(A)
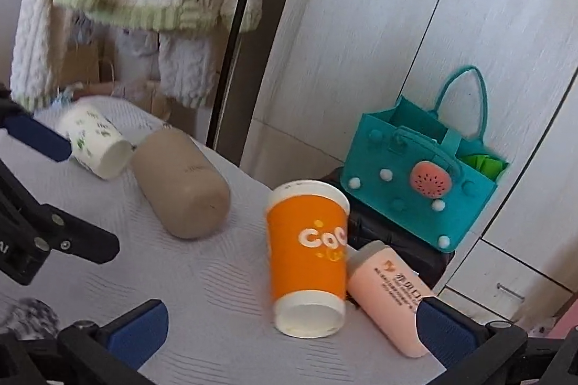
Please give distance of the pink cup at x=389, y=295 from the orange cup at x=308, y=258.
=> 8.6 centimeters
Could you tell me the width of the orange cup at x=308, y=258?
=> 7.3 centimeters
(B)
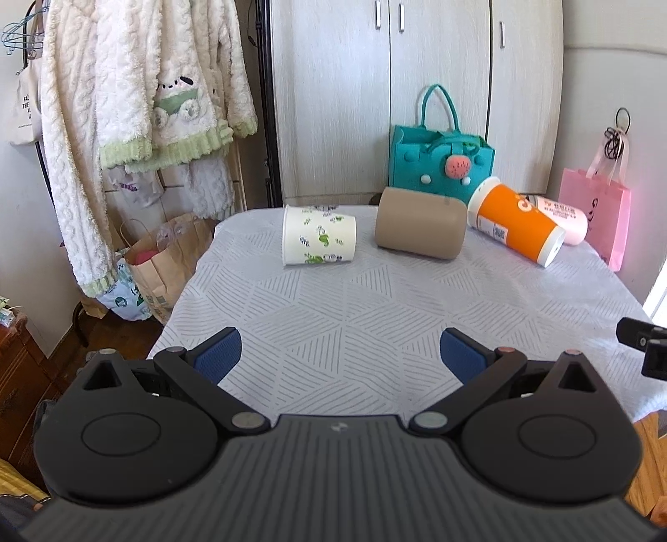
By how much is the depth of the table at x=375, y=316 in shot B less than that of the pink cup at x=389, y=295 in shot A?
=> 5.2 centimeters
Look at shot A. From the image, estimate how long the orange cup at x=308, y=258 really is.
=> 15.4 centimeters
